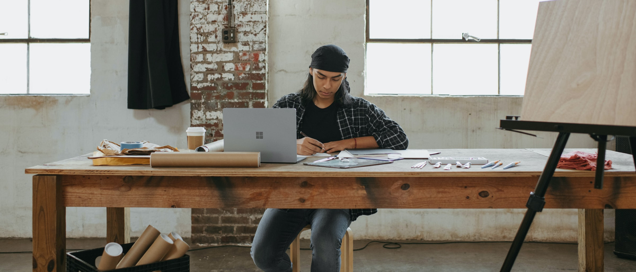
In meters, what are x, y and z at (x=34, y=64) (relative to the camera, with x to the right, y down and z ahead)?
(-2.04, -0.52, 3.02)

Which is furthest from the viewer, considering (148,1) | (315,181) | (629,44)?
(148,1)

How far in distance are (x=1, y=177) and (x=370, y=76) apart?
273 centimetres

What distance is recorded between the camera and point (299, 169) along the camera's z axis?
1.39 meters

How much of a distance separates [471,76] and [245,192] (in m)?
2.16

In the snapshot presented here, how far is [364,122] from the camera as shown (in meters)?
2.25

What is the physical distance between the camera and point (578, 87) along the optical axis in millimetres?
1118

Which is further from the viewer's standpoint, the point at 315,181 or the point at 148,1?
the point at 148,1

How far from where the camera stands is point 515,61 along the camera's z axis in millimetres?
2975

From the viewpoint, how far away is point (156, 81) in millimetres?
2787

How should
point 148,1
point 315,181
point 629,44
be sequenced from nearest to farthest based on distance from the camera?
point 629,44 < point 315,181 < point 148,1

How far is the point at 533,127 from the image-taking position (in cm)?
114

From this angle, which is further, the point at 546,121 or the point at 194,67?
the point at 194,67

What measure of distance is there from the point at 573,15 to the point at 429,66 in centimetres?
185

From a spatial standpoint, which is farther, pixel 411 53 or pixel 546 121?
pixel 411 53

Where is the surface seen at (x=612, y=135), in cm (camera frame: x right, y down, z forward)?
(72, 0, 103)

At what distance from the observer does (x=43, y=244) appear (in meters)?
1.40

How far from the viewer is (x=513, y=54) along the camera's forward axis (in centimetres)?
298

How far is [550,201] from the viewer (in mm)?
1361

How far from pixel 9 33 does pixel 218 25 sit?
5.17ft

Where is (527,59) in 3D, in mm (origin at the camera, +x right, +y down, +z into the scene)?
(1483, -542, 2969)

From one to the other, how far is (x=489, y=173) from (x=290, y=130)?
68 centimetres

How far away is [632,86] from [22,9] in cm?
358
